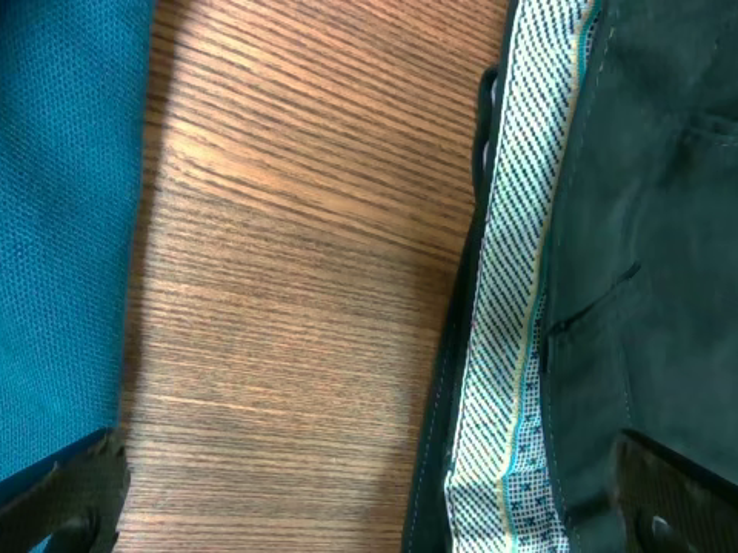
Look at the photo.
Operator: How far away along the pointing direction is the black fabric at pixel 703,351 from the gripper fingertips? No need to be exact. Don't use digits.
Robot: Three inches
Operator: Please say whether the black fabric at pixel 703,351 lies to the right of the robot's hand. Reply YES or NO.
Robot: YES
